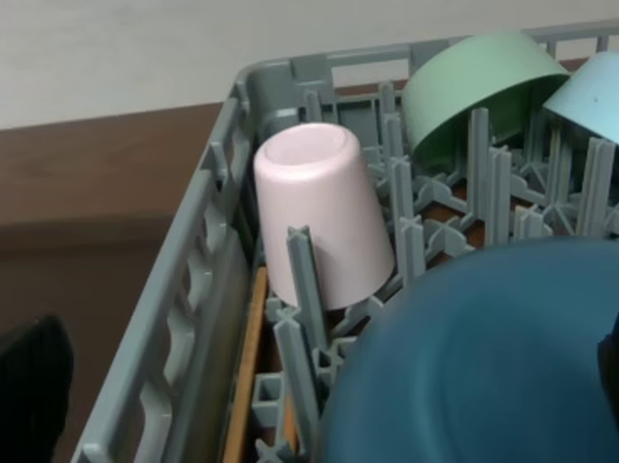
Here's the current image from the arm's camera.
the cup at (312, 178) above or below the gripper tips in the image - Above.
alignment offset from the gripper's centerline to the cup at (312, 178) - 0.9 cm left, 4.7 cm down.
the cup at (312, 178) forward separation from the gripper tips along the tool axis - 16.6 cm.
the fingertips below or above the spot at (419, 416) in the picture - Above.
